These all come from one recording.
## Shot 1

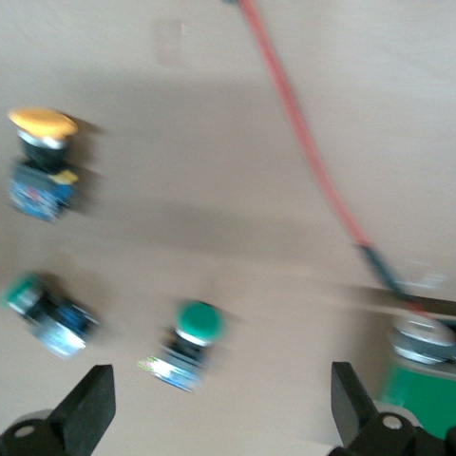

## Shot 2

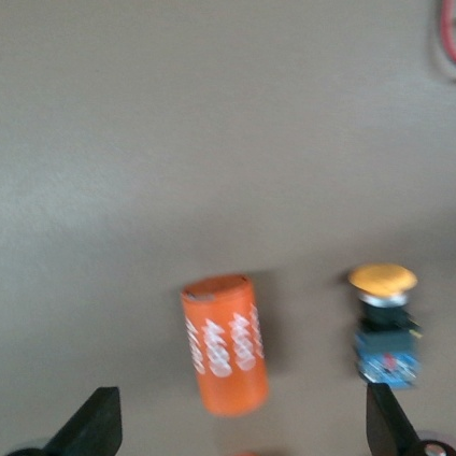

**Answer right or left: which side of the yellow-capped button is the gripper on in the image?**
Left.

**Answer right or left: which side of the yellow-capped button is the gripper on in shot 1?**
Right.

